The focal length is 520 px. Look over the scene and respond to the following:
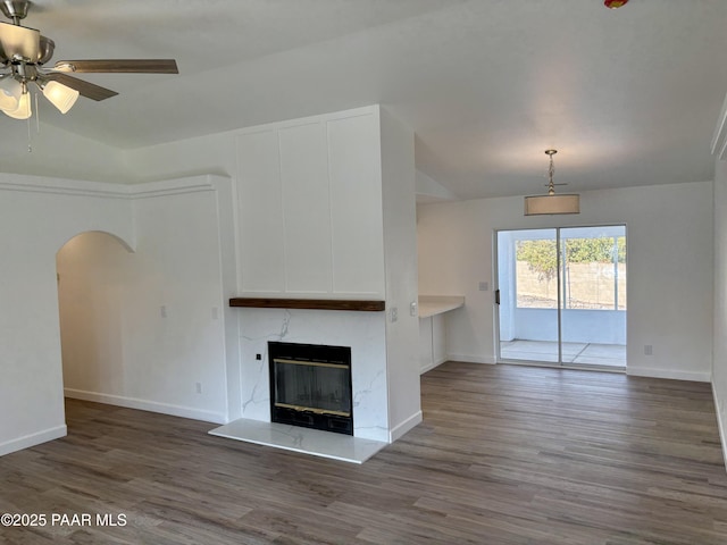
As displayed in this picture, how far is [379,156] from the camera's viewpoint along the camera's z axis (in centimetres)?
434

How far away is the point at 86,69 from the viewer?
2.64 metres

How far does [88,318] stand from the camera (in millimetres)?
5977

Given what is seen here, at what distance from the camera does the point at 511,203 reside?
7211 millimetres

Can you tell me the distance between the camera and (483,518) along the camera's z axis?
3.15 metres

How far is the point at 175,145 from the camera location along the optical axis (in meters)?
5.56

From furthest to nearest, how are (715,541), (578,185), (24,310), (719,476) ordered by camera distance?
(578,185), (24,310), (719,476), (715,541)

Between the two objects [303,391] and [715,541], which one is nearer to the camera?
[715,541]

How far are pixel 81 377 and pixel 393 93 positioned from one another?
4917mm

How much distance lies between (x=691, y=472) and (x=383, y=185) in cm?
316

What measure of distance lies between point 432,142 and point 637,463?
3308 millimetres

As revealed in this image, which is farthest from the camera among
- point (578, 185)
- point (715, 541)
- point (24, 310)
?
point (578, 185)

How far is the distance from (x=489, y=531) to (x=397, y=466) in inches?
42.9

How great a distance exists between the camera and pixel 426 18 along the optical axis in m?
3.18

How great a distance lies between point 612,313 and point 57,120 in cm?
684

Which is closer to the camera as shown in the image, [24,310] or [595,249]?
[24,310]

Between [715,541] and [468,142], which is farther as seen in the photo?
[468,142]

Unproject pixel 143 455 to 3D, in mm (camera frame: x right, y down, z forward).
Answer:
(-1841, 1537, 4324)

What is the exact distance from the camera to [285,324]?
4.94m

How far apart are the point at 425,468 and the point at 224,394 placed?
223 centimetres

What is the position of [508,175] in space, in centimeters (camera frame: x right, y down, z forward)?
(174, -116, 619)

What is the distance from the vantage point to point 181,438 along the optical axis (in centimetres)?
473

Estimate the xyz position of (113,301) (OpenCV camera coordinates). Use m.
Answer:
(-2.79, 0.32, 5.76)
